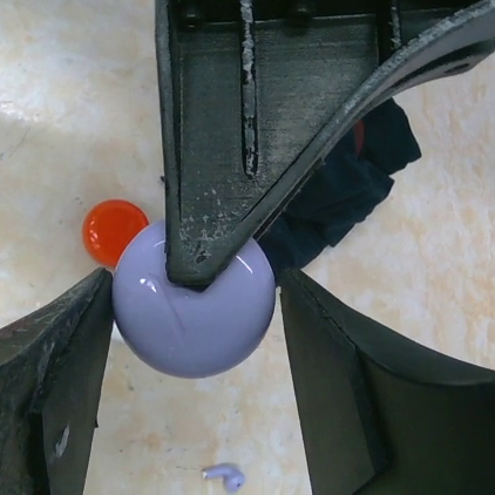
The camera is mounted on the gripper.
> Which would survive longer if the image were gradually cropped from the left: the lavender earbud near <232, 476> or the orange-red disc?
The lavender earbud
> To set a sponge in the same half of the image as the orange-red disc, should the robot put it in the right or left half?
Left
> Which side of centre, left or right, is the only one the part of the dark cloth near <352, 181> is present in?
Right
